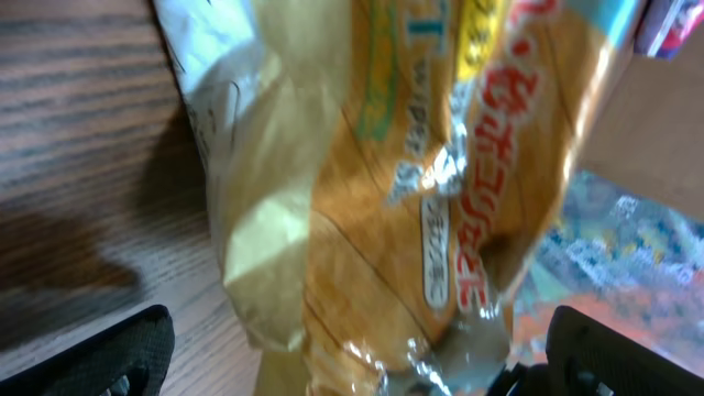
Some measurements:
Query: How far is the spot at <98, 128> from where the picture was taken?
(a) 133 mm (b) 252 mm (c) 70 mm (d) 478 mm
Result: (c) 70 mm
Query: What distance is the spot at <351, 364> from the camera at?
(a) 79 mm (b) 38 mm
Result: (a) 79 mm
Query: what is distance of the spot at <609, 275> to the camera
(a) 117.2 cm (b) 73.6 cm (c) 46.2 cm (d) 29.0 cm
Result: (b) 73.6 cm
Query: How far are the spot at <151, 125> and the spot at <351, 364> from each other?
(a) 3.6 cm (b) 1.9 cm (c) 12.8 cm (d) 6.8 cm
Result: (d) 6.8 cm
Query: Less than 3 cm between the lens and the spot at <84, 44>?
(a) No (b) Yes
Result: (a) No
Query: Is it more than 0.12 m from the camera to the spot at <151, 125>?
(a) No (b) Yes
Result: (a) No
